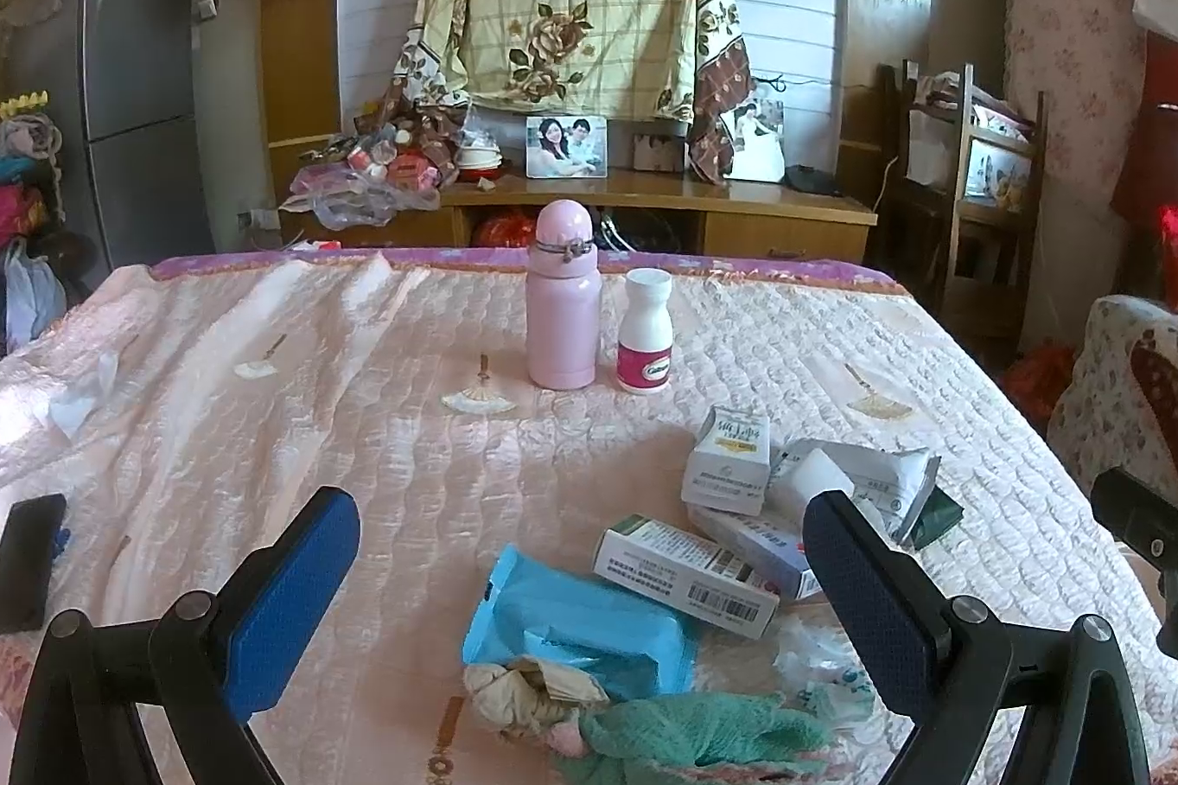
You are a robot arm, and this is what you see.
Who is nearer to the camera, the pink bottle @ (x=561, y=296) or the small cartons? small cartons
Which is closer to the camera if you compare the blue wipes packet and the white pill bottle @ (x=646, y=333)? blue wipes packet
the white pill bottle @ (x=646, y=333), width
I need it in cm. Just the number. 4.7
From this vantage point, how far off is the quilted bed cover in cm? Just the number. 46.9
Hey, how wide's the pink bottle @ (x=561, y=296) in cm? Just the number. 6.4
Which is bigger, the white pill bottle @ (x=646, y=333) or the pink bottle @ (x=561, y=296)? pink bottle
